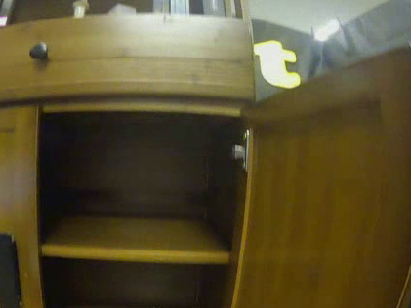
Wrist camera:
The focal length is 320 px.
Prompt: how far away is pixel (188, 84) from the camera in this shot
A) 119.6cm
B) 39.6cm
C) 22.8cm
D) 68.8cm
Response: B

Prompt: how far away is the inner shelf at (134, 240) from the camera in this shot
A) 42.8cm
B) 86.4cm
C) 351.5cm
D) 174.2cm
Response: A

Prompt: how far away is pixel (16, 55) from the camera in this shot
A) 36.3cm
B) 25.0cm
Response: A

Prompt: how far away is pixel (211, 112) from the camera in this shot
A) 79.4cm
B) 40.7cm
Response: B

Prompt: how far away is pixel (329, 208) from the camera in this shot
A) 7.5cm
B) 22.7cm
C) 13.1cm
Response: B

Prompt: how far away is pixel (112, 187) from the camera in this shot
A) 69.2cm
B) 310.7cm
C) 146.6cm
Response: A

